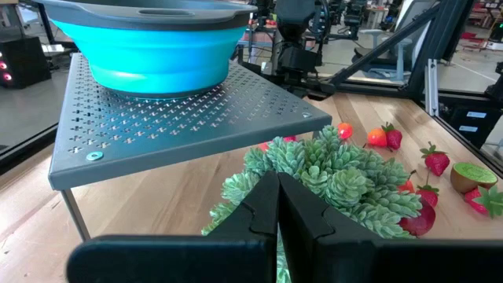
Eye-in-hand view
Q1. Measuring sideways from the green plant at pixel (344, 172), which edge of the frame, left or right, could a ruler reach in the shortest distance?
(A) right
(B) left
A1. (A)

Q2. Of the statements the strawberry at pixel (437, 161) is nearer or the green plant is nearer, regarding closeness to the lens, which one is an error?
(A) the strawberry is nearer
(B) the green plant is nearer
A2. (A)

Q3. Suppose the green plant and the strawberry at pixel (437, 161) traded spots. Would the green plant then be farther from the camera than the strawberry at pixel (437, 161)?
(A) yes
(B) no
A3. (A)

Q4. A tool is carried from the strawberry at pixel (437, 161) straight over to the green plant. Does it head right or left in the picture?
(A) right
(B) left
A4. (B)

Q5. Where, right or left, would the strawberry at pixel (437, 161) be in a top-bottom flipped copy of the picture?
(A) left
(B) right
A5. (B)

